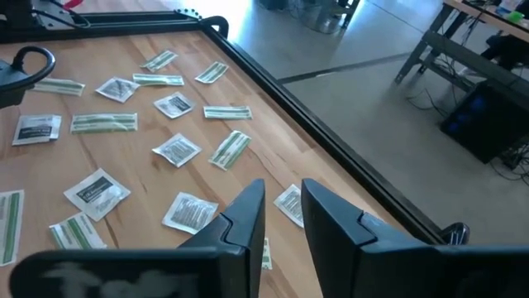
**To move the view from the white packet at (96, 194) over to the strip at (230, 149), should the frame pan right or left? Answer in JSON.**
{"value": "right"}

**In a left-right flipped copy of this picture, which side would the white packet at (96, 194) be on relative to the strip at (230, 149), right or left? Answer in JSON.**
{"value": "right"}

**With scissors working down from the picture's top, which of the strip at (230, 149) or the white packet at (96, 194) do they reach first? Answer in JSON.**
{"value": "the strip"}

